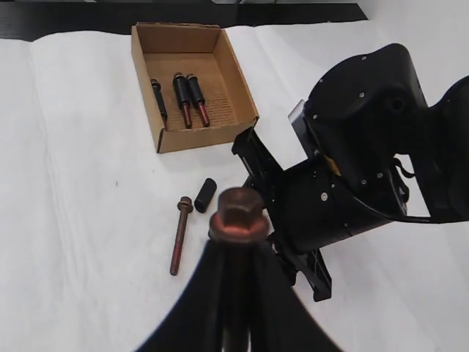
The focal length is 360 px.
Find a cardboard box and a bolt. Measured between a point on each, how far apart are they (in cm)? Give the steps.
Cardboard box: at (209, 134), depth ≈ 41.3 cm
Bolt: at (236, 213), depth ≈ 9.8 cm
Gap in the image plane ≈ 5.3 cm
Depth gap = 41.3 - 9.8 = 31.5 cm
Straight-line distance = √(gap in the image plane² + depth gap²) = √(5.3² + 31.5²) = 31.9 cm
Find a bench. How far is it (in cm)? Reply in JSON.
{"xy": [73, 220], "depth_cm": 33.9}
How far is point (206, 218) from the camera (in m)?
0.382
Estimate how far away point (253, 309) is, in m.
0.100
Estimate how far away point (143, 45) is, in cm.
47.0
